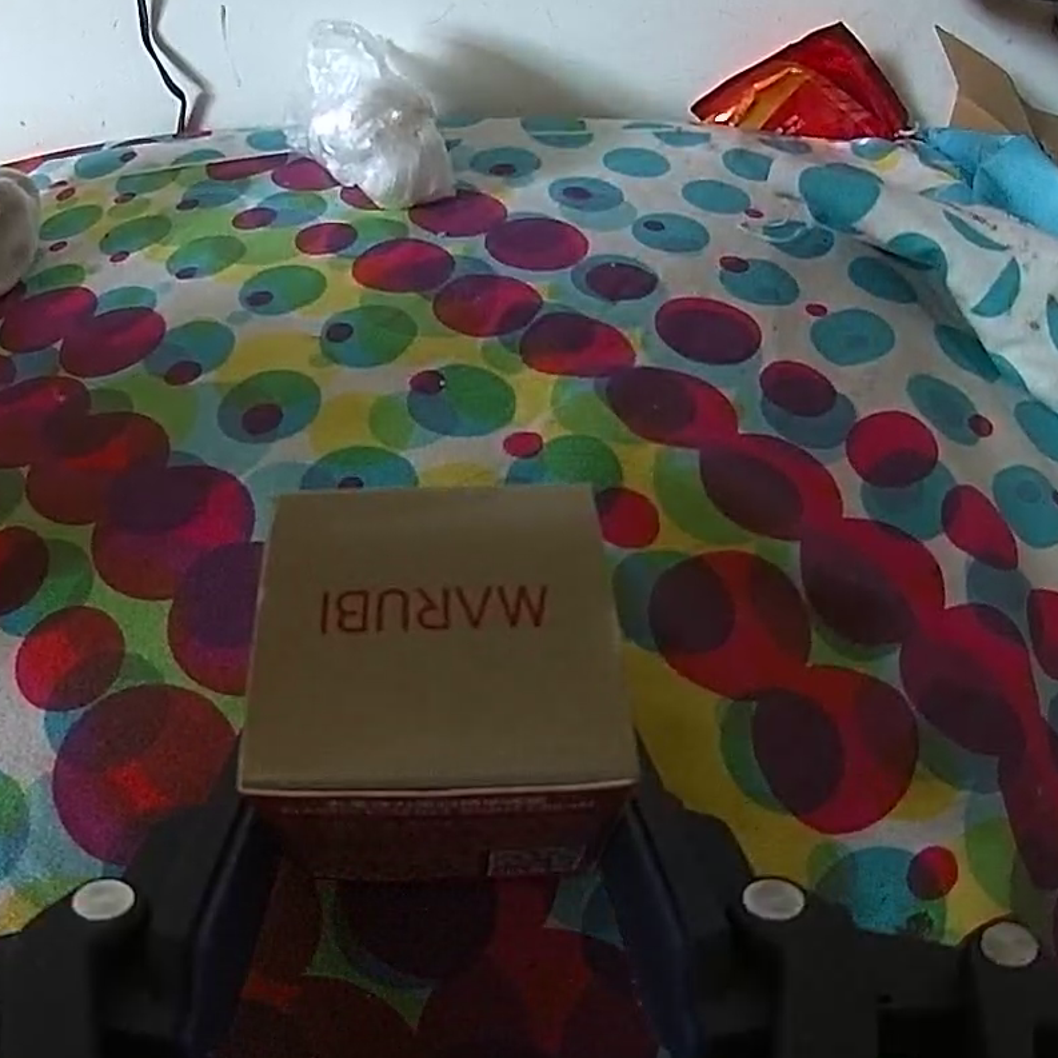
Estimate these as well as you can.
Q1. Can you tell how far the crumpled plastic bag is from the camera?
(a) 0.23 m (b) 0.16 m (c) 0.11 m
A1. a

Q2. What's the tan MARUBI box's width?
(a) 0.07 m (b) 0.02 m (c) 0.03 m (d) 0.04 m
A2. d

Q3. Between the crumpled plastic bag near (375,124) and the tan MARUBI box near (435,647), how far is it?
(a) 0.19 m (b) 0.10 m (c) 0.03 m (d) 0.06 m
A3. a

